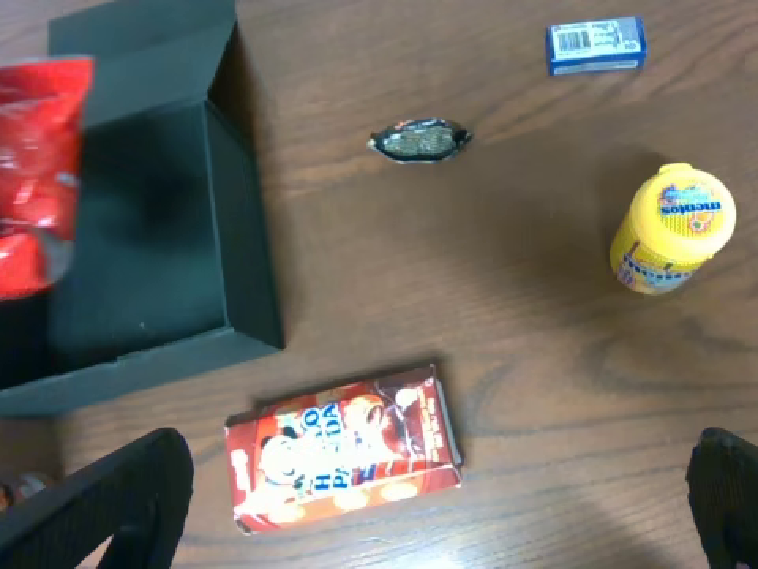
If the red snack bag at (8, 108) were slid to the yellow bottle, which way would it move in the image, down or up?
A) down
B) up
A) down
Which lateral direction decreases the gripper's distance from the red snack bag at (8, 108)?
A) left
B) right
A) left
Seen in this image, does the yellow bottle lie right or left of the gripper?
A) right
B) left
A) right
